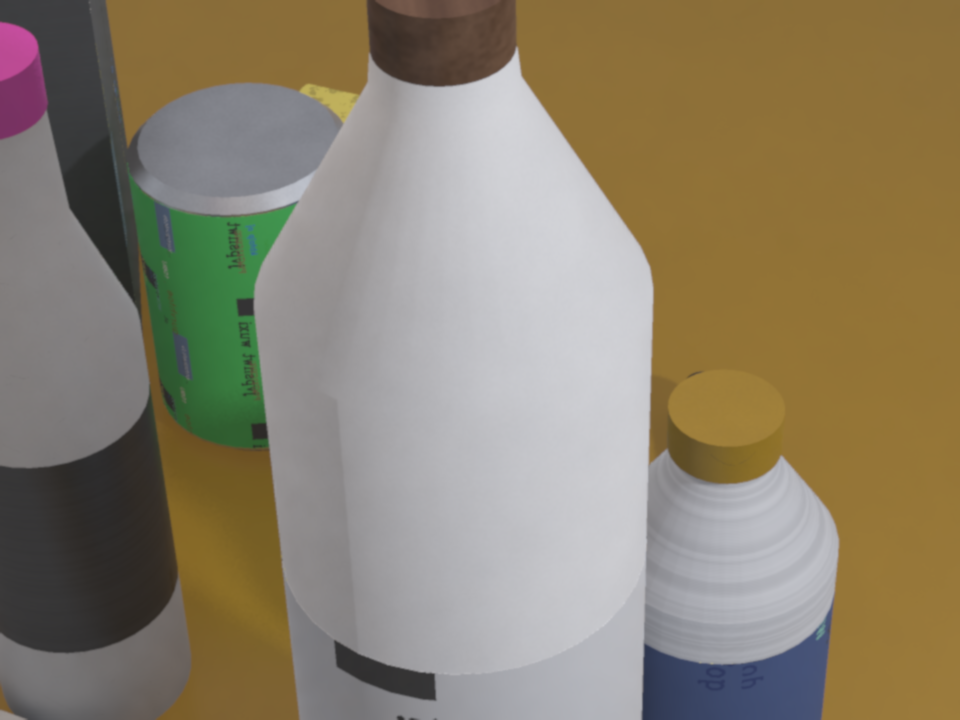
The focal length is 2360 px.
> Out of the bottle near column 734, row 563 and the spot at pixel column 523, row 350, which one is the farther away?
I'd go with the bottle near column 734, row 563.
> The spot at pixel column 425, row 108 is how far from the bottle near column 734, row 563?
It's about 0.188 m.
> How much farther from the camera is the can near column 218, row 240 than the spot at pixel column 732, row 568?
Something like 0.152 m.
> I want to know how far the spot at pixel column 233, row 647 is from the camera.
It's 0.755 m away.
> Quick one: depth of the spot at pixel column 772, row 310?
About 0.879 m from the camera.
